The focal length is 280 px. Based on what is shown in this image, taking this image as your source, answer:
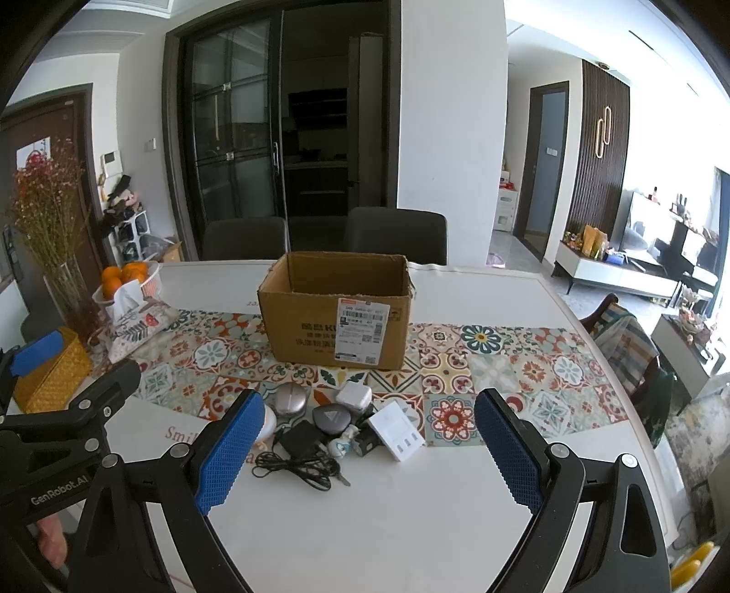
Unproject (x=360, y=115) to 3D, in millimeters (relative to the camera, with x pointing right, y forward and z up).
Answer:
(-52, 1444, 1244)

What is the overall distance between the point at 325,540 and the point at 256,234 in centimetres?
92.5

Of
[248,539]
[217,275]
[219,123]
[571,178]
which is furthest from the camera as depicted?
[571,178]

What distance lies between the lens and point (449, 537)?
0.844ft

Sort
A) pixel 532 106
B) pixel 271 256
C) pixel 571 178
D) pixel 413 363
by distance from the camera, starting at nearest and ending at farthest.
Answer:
1. pixel 413 363
2. pixel 271 256
3. pixel 571 178
4. pixel 532 106

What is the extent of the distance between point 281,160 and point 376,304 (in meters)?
1.582

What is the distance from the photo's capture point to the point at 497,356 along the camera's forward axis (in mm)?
522

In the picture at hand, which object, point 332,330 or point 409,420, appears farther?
point 332,330

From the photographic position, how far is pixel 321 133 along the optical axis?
299.2 centimetres

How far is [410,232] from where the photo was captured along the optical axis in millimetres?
982

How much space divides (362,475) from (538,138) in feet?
13.608

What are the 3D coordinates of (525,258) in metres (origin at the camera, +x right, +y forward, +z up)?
(1.806, 2.852, 0.640)

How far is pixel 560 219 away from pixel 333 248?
2403 mm

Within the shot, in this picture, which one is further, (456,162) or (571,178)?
(571,178)

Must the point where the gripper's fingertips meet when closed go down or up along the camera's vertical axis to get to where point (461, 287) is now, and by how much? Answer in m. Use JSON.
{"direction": "up", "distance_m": 0.111}

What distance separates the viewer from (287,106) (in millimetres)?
2766

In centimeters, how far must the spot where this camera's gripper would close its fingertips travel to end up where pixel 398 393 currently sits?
34.2

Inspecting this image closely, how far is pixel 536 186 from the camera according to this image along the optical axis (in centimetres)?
304.2

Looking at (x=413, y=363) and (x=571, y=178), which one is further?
(x=571, y=178)

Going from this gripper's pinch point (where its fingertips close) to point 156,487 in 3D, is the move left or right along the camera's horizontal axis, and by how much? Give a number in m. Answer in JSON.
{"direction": "left", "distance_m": 0.059}

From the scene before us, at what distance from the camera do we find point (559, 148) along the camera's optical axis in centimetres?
268.2

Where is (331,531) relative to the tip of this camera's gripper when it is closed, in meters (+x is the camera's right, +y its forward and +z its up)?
(-0.048, 0.138, -0.230)

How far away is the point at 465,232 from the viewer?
5.358 feet

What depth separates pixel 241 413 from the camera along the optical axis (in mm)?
93

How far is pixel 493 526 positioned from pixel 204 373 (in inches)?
21.60

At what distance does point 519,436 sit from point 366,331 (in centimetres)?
37.0

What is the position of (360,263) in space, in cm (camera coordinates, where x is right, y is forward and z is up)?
(-1.7, 53.6, 9.8)
